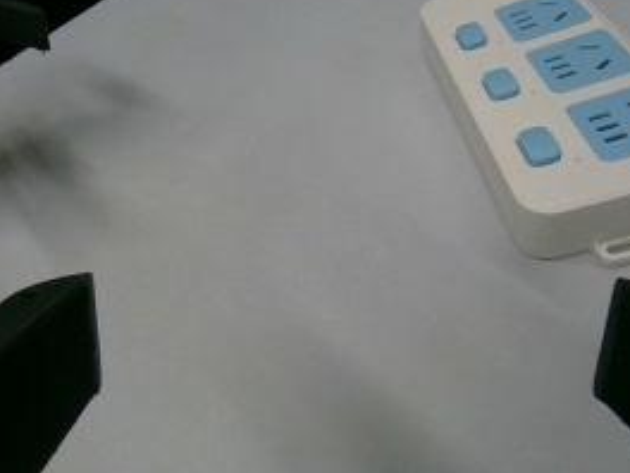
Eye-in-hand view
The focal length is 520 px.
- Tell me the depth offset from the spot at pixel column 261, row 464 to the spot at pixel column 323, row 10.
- about 19.4 cm
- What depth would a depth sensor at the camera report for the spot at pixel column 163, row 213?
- about 28.9 cm
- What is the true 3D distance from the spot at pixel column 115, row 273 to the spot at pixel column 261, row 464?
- about 13.7 cm
